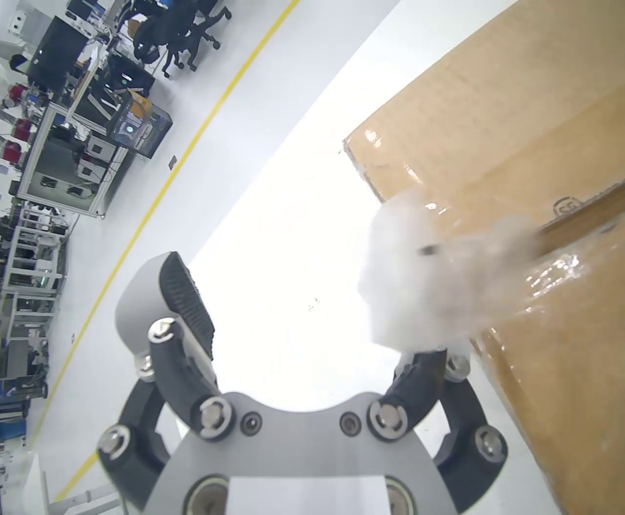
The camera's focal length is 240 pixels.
> I need to know: is pixel (116, 372) over 0.89 m from the camera?
yes
> Please report the distance between the lens and pixel (155, 86). Use m.
2.85
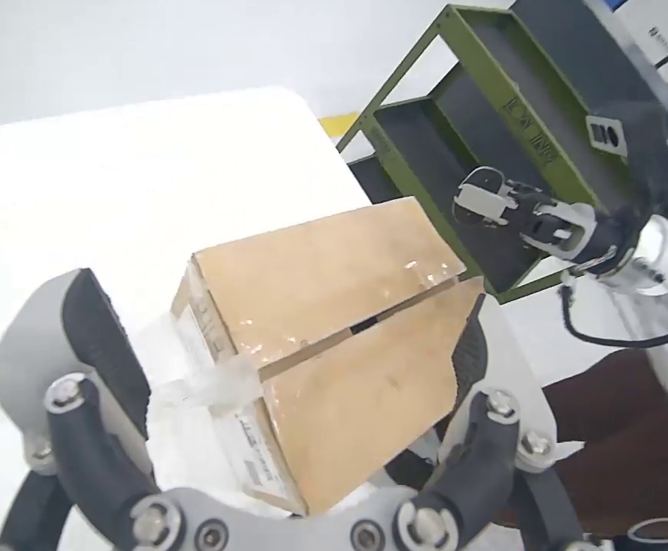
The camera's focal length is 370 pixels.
> I need to know: is pixel (59, 65) over 2 m from the camera?
no
> Please report the distance between the lens and pixel (14, 253). Use m.
0.37
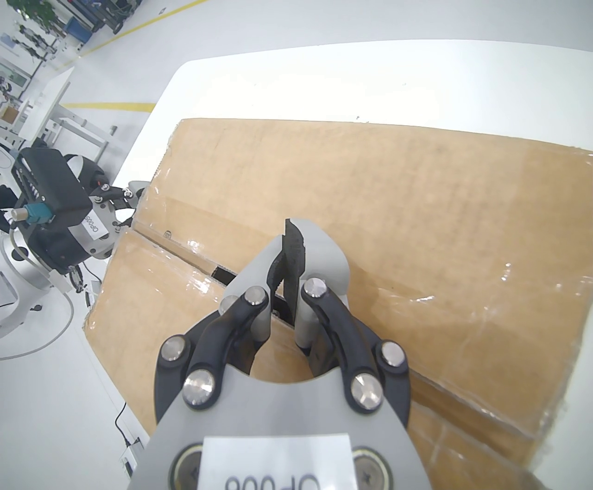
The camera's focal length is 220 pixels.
> I need to know: is pixel (201, 194) over 0.38 m from the camera?
no
> Please report the distance between the lens and pixel (136, 389). Use m.
0.15
